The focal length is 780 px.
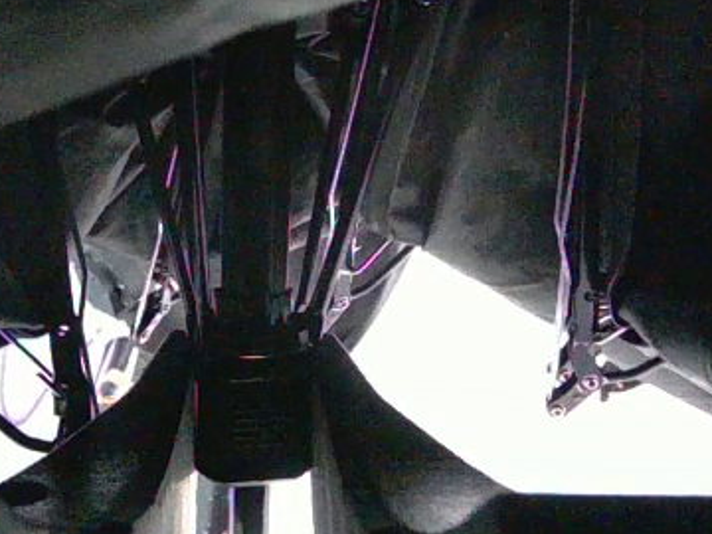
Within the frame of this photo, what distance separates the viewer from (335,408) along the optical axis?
0.101 meters

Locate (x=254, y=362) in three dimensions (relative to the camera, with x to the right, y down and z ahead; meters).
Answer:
(-0.016, 0.015, 0.123)

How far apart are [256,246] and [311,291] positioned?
0.014 metres

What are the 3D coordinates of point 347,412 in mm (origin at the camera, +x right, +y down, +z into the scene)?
(-1, 18, 100)

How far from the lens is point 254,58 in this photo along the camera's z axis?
122 mm

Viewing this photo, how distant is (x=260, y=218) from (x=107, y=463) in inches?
2.08

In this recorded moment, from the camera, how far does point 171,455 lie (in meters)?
0.085

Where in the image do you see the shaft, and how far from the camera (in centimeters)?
[256,157], 12.2 centimeters

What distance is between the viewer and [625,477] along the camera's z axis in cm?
45.9

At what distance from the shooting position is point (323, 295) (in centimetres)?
13.3

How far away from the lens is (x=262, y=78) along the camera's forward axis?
122mm

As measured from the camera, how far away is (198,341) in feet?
0.406

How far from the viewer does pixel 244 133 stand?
12.2cm

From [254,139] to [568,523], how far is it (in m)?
0.096
